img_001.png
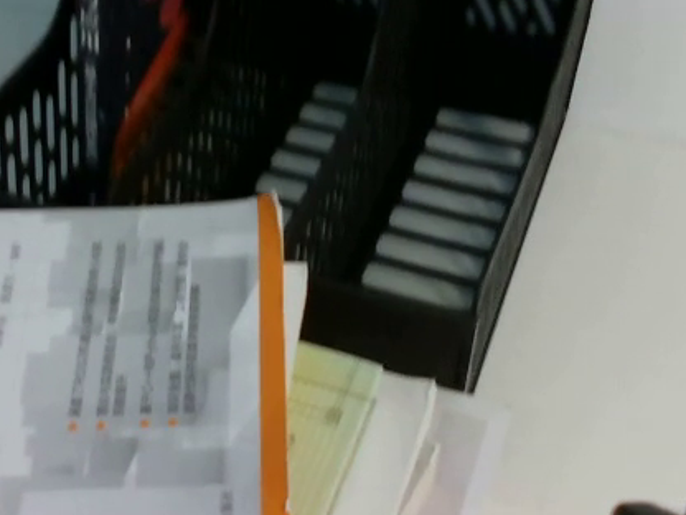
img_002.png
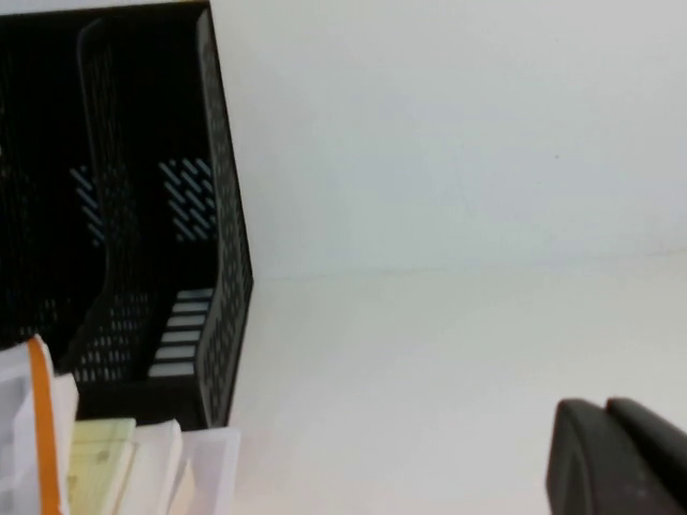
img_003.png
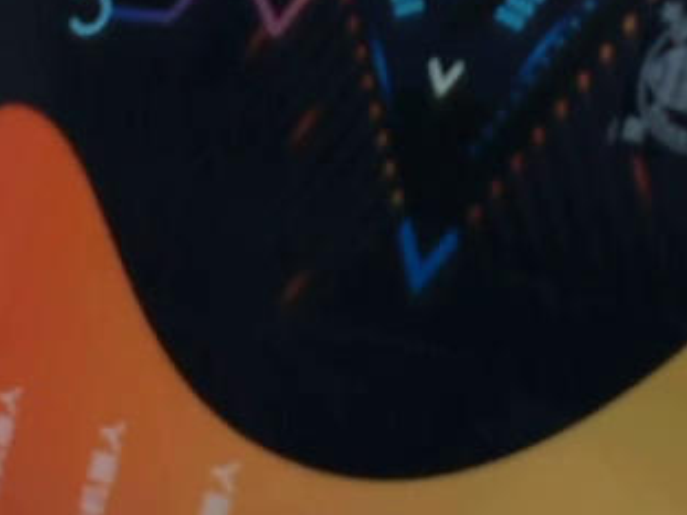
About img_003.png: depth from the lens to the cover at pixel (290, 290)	13.9 centimeters.
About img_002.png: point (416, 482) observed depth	44.1 centimeters.
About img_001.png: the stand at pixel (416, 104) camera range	59.5 centimeters.
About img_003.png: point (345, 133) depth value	13.8 centimeters.
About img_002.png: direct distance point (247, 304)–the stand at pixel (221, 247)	13.1 centimeters.
